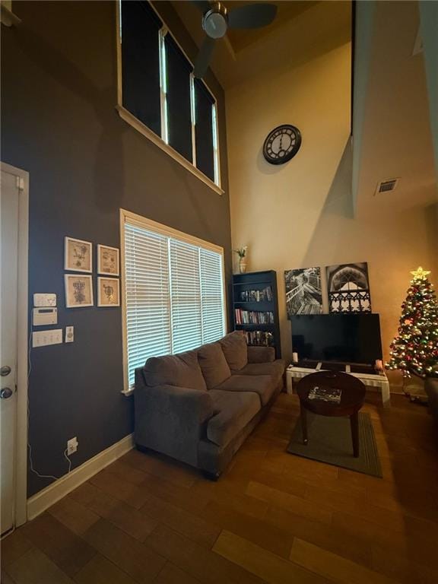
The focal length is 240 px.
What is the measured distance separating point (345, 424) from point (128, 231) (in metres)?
3.26

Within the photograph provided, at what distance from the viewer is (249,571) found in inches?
50.3

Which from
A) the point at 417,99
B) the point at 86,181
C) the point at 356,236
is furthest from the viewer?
the point at 356,236

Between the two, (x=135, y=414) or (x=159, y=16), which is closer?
(x=135, y=414)

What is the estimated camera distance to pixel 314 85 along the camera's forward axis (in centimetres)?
416

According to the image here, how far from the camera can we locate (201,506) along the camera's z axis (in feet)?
5.54

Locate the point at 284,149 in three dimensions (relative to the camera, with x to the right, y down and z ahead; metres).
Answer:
(1.22, -2.65, 4.37)

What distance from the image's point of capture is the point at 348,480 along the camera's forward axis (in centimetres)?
188

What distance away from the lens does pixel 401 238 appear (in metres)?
3.50

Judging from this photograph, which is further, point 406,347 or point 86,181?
point 406,347

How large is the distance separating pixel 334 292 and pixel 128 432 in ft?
11.5

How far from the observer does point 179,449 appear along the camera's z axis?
206 cm

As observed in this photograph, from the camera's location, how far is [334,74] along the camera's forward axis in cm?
402

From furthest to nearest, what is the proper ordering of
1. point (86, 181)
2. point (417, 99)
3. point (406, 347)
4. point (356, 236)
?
1. point (356, 236)
2. point (406, 347)
3. point (86, 181)
4. point (417, 99)

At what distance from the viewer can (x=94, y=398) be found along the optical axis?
6.98 ft

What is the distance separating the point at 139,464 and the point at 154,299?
1677 mm

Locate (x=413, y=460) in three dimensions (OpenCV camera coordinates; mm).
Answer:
(1712, 1484, 2072)

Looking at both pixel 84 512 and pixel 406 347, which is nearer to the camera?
pixel 84 512

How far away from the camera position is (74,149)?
2.13 m

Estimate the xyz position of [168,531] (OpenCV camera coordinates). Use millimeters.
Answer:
(-326, 1548, 1518)

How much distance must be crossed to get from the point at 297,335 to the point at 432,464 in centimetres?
213

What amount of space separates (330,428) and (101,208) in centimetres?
334

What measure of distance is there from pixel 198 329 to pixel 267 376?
1257mm
